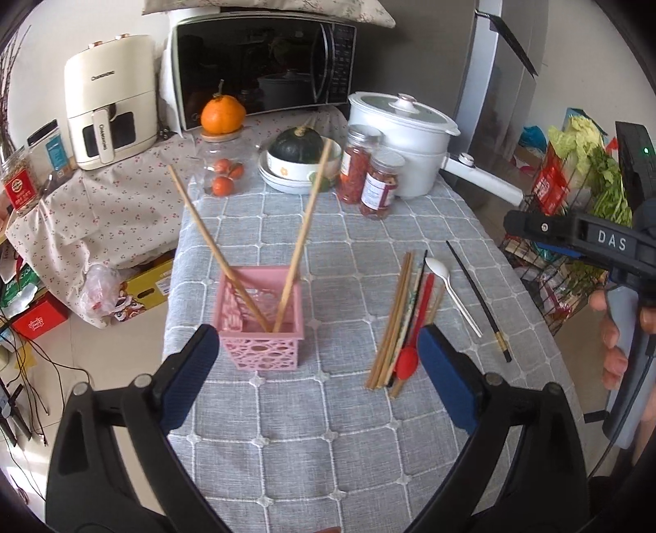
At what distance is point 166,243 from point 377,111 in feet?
1.829

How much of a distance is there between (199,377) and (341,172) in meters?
0.416

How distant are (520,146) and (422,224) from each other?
7.791ft

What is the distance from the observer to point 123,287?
50.1cm

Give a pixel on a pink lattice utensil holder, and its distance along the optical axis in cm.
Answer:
(262, 323), 24.0 cm

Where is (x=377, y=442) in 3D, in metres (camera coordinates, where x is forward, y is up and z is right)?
(0.204, -0.190, 0.063)

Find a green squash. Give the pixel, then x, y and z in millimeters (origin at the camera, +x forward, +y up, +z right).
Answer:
(299, 160), at (435, 177, -32)

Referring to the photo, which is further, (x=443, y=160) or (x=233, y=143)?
(x=443, y=160)

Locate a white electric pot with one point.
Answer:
(405, 135)

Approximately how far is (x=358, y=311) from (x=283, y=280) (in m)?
0.124

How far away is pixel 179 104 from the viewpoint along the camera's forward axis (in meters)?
0.377

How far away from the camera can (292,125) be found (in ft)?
1.974

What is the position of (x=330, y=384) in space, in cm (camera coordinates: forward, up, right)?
(24.9, -13.7, 1.4)

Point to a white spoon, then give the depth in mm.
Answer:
(451,291), 344 mm

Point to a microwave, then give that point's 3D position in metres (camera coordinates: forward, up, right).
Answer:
[262, 66], at (0.417, 0.411, -0.116)

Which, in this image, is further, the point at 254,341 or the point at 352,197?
the point at 352,197

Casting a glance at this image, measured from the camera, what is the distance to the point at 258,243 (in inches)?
14.94

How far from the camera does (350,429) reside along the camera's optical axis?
0.706 feet

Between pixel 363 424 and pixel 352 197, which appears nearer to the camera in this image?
pixel 363 424

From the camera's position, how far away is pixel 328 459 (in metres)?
0.190

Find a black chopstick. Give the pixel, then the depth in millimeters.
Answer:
(479, 299), 335 millimeters

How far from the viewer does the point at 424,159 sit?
41.6 centimetres

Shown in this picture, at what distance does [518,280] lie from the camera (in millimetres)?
364
